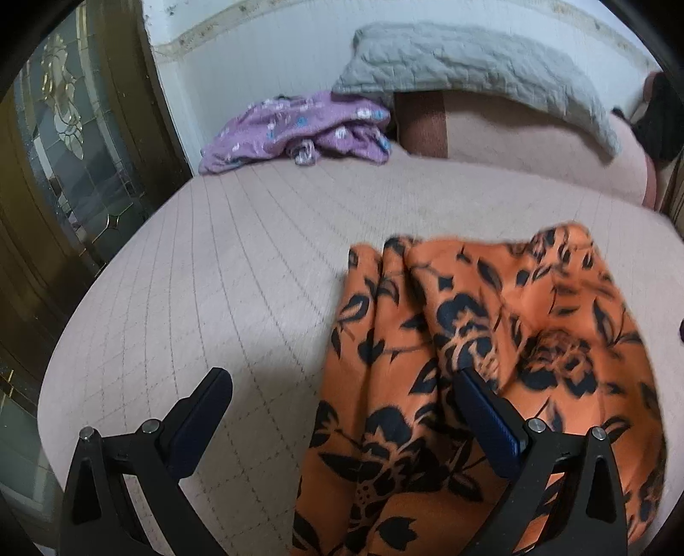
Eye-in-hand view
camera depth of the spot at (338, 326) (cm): 15.3
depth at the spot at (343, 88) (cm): 38.0
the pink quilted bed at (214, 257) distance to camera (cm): 29.2
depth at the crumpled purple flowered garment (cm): 40.9
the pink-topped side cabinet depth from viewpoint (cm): No pink-topped side cabinet in this image.
